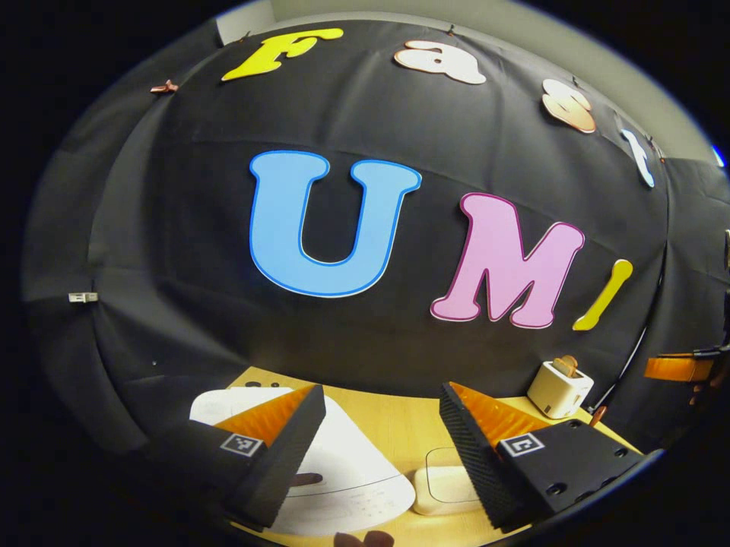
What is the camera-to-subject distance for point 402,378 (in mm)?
565

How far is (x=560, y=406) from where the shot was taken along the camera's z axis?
0.43 metres

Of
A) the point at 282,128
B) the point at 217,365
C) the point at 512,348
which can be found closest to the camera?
the point at 282,128

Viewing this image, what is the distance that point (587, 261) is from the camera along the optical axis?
0.41 metres

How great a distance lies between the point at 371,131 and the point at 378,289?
1.189 ft

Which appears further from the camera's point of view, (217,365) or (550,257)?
(217,365)

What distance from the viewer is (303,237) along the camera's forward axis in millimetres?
453

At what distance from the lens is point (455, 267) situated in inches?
17.90

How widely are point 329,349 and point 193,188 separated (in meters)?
0.54

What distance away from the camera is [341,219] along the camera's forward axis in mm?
442

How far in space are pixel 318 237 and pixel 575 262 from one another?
1.919ft

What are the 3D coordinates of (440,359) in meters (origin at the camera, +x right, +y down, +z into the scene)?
(0.182, 0.239, 0.538)

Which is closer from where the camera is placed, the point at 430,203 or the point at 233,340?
the point at 430,203

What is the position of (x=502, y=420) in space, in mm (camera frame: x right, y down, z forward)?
(60, 75, 77)

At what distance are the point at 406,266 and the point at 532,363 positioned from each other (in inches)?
19.23

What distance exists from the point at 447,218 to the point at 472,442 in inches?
16.84

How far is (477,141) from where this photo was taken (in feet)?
1.28

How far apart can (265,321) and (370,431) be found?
15.55 inches

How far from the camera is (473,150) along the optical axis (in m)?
0.40

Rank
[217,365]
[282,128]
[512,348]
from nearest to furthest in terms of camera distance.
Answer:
[282,128] < [512,348] < [217,365]

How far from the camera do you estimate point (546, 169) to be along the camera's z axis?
1.243 feet

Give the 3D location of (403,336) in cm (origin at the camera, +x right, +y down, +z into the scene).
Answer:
(8.4, 16.0, 51.7)
